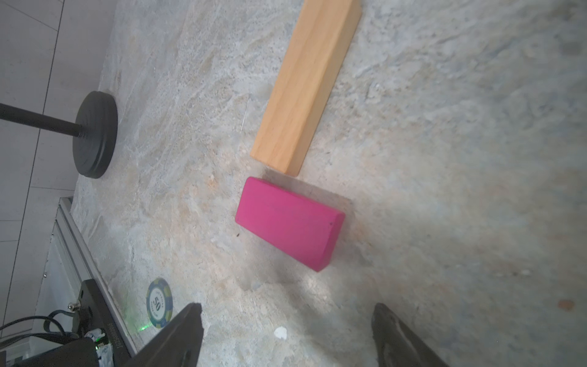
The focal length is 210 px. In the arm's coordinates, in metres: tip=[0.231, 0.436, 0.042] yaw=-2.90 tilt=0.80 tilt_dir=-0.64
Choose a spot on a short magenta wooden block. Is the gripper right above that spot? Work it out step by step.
Short magenta wooden block: at (289, 222)
Where the gripper would land: (309, 296)
Gap right in the image ≈ -0.003 m
Gap up in the image ≈ 0.038 m
Image right, in the arm's axes = (cos(yaw), sin(yaw)) = (cos(-2.90), sin(-2.90)) = (-0.971, -0.239)
Image up, in the arm's axes = (-sin(yaw), cos(yaw)) = (0.239, -0.971)
Move = gap right × image right + gap up × image up = -0.003 × (-0.971, -0.239) + 0.038 × (0.239, -0.971) = (0.012, -0.036) m
Goal = tip + move = (0.231, 0.436) + (0.012, -0.036) = (0.243, 0.400) m
Length of the move = √(0.012² + (-0.036)²) = 0.038 m
Lined up (within 0.02 m)? 0.038 ≥ 0.02, so no
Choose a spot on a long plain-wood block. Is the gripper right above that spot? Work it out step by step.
Long plain-wood block: at (306, 86)
Where the gripper would land: (309, 296)
Gap right in the image ≈ 0.008 m
Gap up in the image ≈ 0.105 m
Image right, in the arm's axes = (cos(yaw), sin(yaw)) = (cos(-2.90), sin(-2.90)) = (-0.971, -0.239)
Image up, in the arm's axes = (-sin(yaw), cos(yaw)) = (0.239, -0.971)
Move = gap right × image right + gap up × image up = 0.008 × (-0.971, -0.239) + 0.105 × (0.239, -0.971) = (0.017, -0.104) m
Goal = tip + move = (0.231, 0.436) + (0.017, -0.104) = (0.248, 0.332) m
Length of the move = √(0.017² + (-0.104)²) = 0.105 m
Lined up (within 0.02 m)? 0.105 ≥ 0.02, so no
